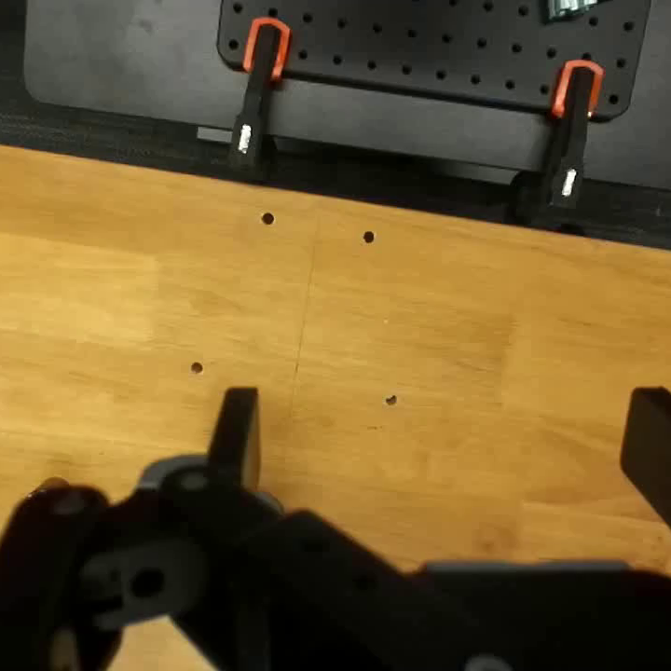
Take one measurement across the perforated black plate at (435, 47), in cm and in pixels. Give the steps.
Actual size ≈ 29.7 cm
Opposite edges: (224, 59), (637, 59)
Apparent size = 637 - 224 = 413 px
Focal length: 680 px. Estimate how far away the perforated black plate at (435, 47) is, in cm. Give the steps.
Distance = focal length * actual size / apparent size = 680 * 29.7 / 413 = 48.9 cm
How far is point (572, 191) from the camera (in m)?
0.468
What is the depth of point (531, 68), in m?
0.491
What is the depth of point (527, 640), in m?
0.078
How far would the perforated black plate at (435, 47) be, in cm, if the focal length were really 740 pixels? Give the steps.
Distance = focal length * actual size / apparent size = 740 * 29.7 / 413 = 53.2 cm
